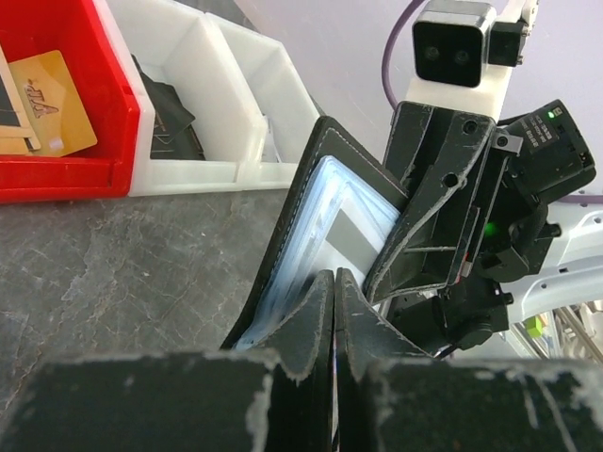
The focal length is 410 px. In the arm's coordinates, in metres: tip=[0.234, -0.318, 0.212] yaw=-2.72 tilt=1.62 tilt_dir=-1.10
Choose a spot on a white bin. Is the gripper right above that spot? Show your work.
White bin: pixel (235, 79)
Spot straight below the gripper: (116, 417)
Offset right in the image ≈ -0.025 m (measured parallel to the ground, though from here the point appears right of the landing spot)
Offset up in the image ≈ 0.287 m
Image right, in the arm's axes = (cos(yaw), sin(yaw)) = (cos(-2.72), sin(-2.72)) = (-0.912, -0.409)
Image up, in the arm's axes = (-sin(yaw), cos(yaw)) = (0.409, -0.912)
Move = offset right · image right + offset up · image up = -0.025 · (-0.912, -0.409) + 0.287 · (0.409, -0.912) = (0.140, -0.252) m
Target = tip + move = (0.234, -0.318) + (0.140, -0.252) = (0.374, -0.570) m
Distance to move = √(0.140² + (-0.252)²) = 0.288 m
Lined up (within 0.02 m)? 0.288 ≥ 0.02, so no
